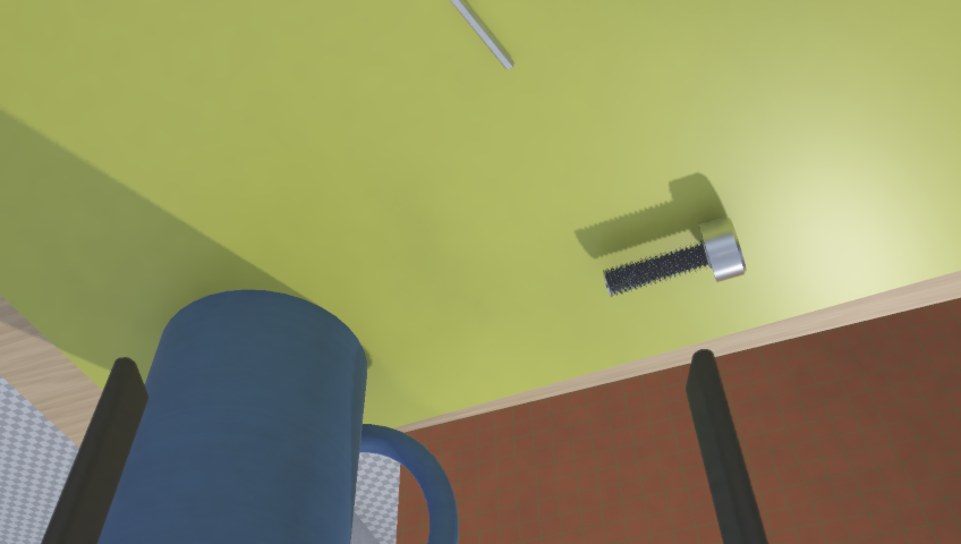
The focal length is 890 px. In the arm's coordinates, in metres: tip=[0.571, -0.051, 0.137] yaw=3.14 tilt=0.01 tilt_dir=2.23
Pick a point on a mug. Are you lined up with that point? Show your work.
Mug: pixel (258, 432)
Spot straight below the gripper: (431, 23)
Error right in the picture ≈ -0.053 m
Error up in the picture ≈ -0.097 m
Picture right, in the arm's axes = (cos(yaw), sin(yaw)) = (cos(3.14), sin(3.14)) = (-1.000, 0.002)
Picture up, in the arm's axes = (-sin(yaw), cos(yaw)) = (-0.002, -1.000)
Move = error right · picture right + error up · picture up = -0.053 · (-1.000, 0.002) + (-0.097) · (-0.002, -1.000) = (0.053, 0.097) m
Target = tip + move = (0.571, -0.051) + (0.053, 0.097) = (0.624, 0.046) m
Length of the move = √(0.053² + 0.097²) = 0.111 m
Lined up (within 0.02 m)? 0.111 ≥ 0.02, so no
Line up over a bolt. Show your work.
Bolt: pixel (708, 252)
Spot straight below the gripper: (431, 23)
Error right in the picture ≈ 0.081 m
Error up in the picture ≈ -0.068 m
Picture right, in the arm's axes = (cos(yaw), sin(yaw)) = (cos(3.14), sin(3.14)) = (-1.000, 0.002)
Picture up, in the arm's axes = (-sin(yaw), cos(yaw)) = (-0.002, -1.000)
Move = error right · picture right + error up · picture up = 0.081 · (-1.000, 0.002) + (-0.068) · (-0.002, -1.000) = (-0.081, 0.068) m
Target = tip + move = (0.571, -0.051) + (-0.081, 0.068) = (0.490, 0.017) m
Length of the move = √((-0.081)² + 0.068²) = 0.106 m
Lined up before the move (within 0.02 m)? 0.106 ≥ 0.02, so no
